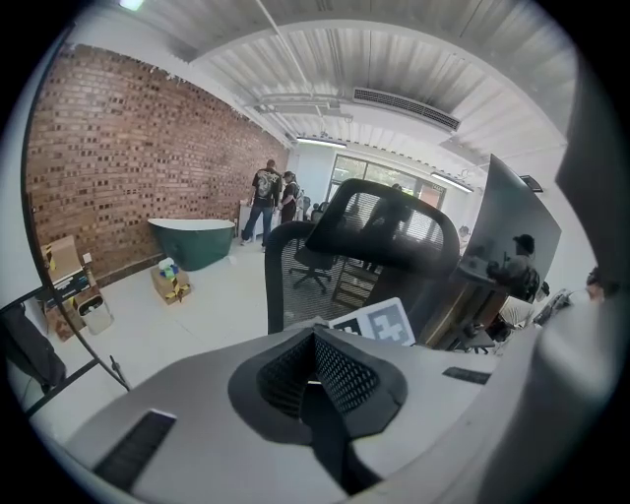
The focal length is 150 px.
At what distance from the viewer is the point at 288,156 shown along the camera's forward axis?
389.6 centimetres

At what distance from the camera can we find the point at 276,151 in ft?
10.71

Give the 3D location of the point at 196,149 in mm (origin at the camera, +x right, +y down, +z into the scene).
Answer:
(-1634, -1393, 1477)

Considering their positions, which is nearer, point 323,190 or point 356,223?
point 356,223

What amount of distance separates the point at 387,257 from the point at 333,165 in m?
4.28

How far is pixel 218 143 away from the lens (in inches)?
69.15

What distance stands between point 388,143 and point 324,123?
1.48 m

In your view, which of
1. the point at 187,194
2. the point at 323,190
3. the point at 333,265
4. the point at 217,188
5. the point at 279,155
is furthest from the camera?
the point at 323,190

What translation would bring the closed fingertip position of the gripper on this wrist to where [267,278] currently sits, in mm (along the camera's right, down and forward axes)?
(-119, 11, 220)

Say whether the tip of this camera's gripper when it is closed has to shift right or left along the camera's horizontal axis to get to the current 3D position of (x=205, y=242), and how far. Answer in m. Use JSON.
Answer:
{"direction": "left", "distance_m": 1.367}

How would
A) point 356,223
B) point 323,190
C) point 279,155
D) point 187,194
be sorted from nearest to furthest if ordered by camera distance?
point 356,223
point 187,194
point 279,155
point 323,190

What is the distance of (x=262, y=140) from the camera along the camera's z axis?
2.65 meters

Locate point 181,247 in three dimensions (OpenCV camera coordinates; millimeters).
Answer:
(-1520, -31, 1355)

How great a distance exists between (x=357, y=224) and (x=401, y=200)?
0.372 ft

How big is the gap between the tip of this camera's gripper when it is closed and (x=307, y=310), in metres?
0.26

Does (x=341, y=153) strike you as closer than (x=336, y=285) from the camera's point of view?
No

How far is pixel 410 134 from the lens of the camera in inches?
66.85

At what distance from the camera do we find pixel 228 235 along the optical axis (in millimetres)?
2016

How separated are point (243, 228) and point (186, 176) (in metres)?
1.57

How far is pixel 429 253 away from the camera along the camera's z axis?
29.0 centimetres

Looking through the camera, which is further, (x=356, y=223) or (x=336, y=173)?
(x=336, y=173)

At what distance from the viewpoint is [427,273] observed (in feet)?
1.01

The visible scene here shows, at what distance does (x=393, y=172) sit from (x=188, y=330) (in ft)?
16.36

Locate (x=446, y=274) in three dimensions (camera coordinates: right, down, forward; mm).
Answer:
(311, 57, 284)

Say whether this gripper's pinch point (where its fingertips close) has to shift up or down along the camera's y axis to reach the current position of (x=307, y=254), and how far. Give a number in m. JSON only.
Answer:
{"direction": "up", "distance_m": 0.044}

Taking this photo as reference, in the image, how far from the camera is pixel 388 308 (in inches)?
6.25

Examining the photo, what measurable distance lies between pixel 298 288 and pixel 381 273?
19.6 cm
